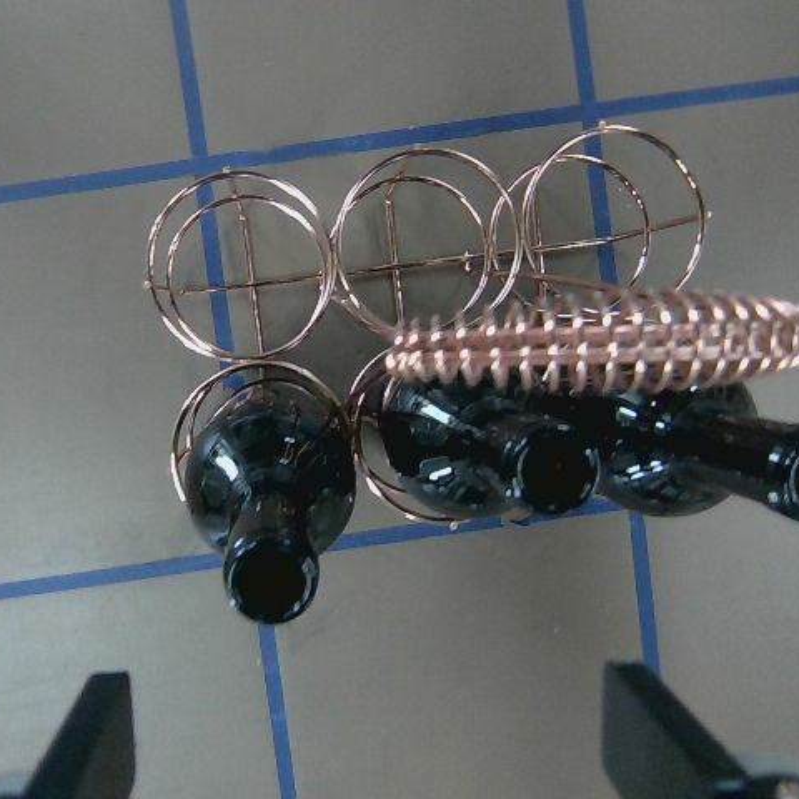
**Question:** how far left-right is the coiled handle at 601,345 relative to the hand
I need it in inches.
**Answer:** Right by 1.8 inches.

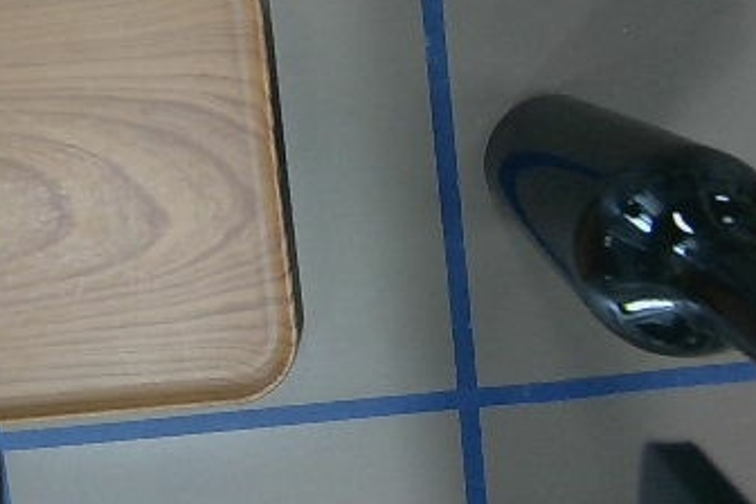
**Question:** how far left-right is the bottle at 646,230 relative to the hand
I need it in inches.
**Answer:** Right by 4.6 inches.

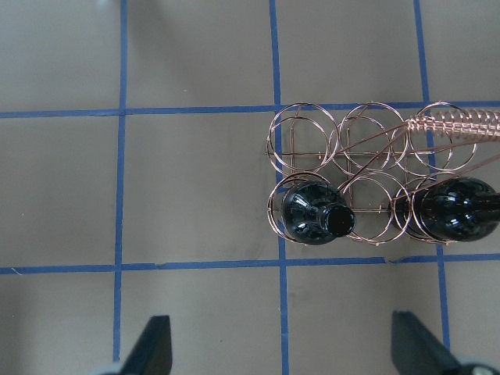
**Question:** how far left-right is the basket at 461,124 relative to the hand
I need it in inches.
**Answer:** Right by 4.9 inches.

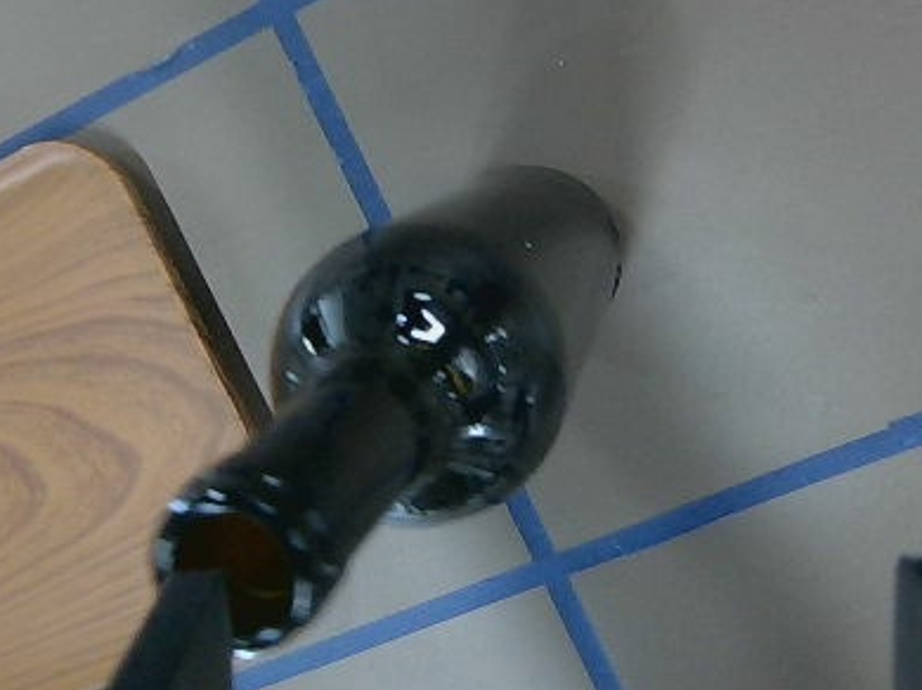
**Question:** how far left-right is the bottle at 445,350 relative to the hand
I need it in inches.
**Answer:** Left by 0.7 inches.

